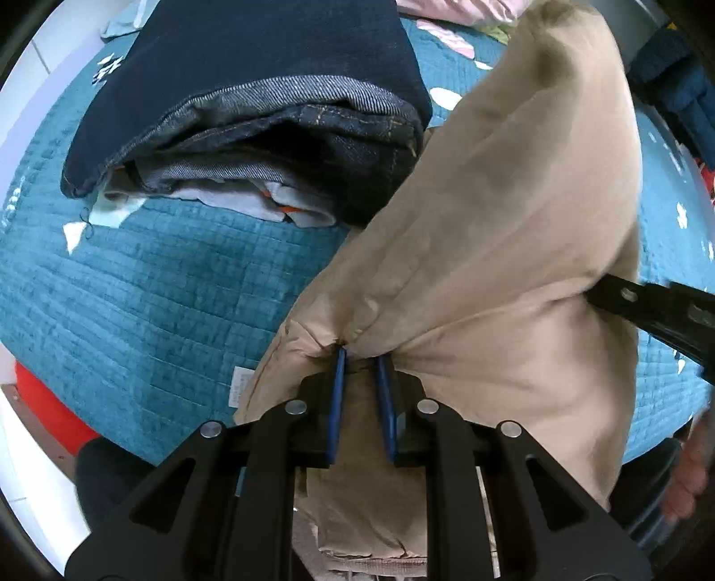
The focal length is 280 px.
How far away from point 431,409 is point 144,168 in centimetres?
19.5

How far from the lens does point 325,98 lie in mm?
84

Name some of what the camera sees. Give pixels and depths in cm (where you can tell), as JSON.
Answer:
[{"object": "teal quilted bed", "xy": [134, 291], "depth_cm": 13.5}, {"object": "large tan garment", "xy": [514, 268]}]

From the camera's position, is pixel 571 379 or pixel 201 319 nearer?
pixel 571 379

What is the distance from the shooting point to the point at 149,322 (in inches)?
5.27

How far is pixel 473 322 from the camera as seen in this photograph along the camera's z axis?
112mm

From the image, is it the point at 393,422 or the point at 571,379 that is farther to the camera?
the point at 571,379

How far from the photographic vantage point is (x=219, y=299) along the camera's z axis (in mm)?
143

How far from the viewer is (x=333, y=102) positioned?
8.6cm

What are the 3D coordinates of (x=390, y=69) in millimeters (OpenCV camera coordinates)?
(15, -99, 93)

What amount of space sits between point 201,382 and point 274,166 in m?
0.126

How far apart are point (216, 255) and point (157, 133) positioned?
8.2 cm

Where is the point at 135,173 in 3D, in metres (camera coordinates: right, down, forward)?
(-0.148, -0.077, 0.125)

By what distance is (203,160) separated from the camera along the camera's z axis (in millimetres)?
120

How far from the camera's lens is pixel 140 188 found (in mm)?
137

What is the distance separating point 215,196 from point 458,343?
162 millimetres

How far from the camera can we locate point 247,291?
14.7cm
